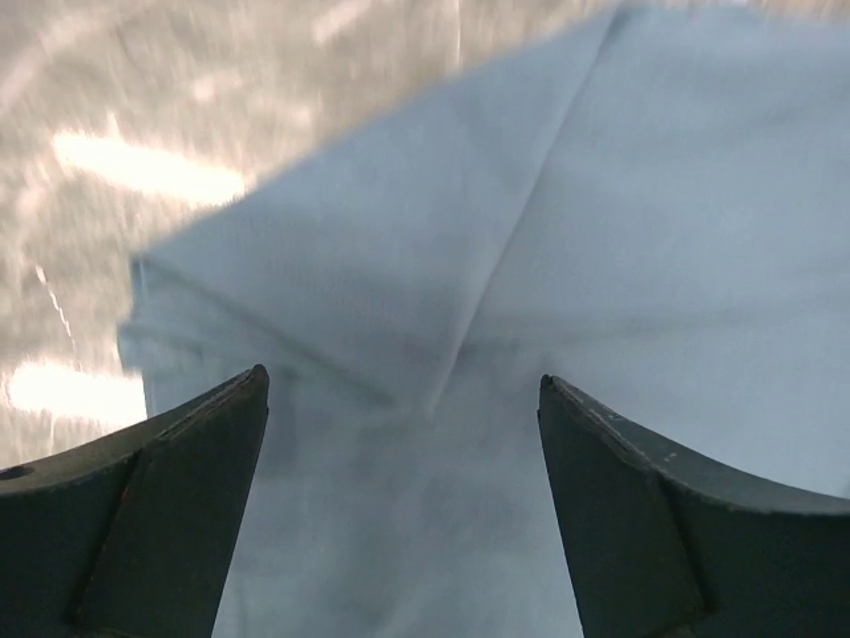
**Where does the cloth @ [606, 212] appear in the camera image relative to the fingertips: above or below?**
Above.

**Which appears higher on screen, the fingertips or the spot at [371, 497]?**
The fingertips.

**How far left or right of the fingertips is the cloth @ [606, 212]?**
7.8 centimetres right.

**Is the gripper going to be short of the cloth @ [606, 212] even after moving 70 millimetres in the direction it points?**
Yes.

